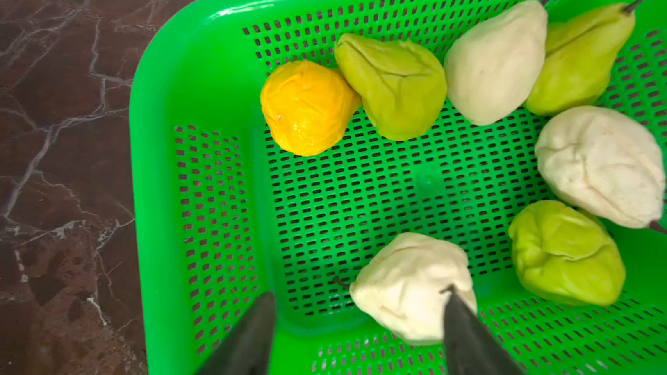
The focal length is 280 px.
Query: If the photo were cut along a vertical line running between the orange fruit at (309,100) and the green pear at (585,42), which piece would hold the green pear, the right or left one? Format: JSON
Result: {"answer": "right"}
Query: After swapping the positions of the green pear and the orange fruit at (309,100) in an editor, which side of the green pear is the orange fruit at (309,100) on, left or right? Format: JSON
Result: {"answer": "right"}
